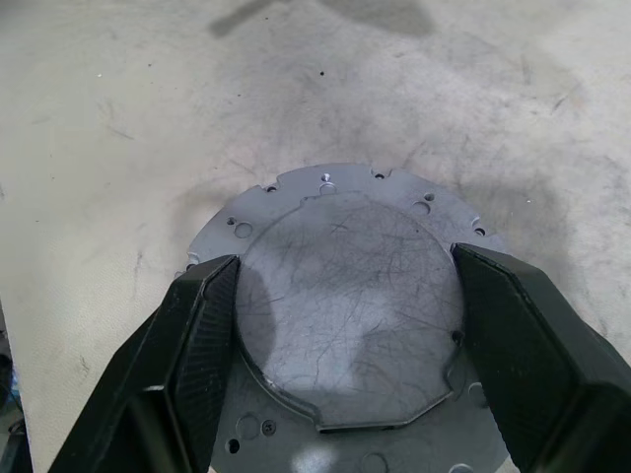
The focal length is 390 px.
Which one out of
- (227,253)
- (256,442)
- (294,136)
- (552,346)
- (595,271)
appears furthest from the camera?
(294,136)

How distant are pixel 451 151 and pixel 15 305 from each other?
7.03 inches

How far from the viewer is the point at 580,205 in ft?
0.466

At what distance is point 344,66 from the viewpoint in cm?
17.9

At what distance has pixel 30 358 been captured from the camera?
13.6 cm

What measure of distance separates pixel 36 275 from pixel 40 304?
1.3 centimetres

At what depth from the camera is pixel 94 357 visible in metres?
0.135

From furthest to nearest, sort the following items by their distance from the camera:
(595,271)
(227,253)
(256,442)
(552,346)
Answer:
(595,271)
(227,253)
(256,442)
(552,346)

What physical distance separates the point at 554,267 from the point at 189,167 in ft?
0.471

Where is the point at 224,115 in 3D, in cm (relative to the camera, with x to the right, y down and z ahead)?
(-3.9, -5.3, 17.0)

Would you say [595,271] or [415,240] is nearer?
[415,240]

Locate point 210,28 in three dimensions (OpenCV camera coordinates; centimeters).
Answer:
(-5.2, -10.5, 19.6)

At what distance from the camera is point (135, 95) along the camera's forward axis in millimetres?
180

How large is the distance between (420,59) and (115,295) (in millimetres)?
163

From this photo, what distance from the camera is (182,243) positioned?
5.70 inches

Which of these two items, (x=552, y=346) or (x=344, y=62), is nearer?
(x=552, y=346)

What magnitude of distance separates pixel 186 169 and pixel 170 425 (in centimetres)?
11.8

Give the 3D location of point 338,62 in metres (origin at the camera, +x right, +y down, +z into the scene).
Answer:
(0.012, -0.080, 0.180)

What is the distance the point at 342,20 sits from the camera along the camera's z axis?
0.193m

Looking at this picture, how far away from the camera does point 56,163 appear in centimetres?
17.0

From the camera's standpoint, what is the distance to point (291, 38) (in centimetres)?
18.9

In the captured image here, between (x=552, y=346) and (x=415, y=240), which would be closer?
(x=552, y=346)

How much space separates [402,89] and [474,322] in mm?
118
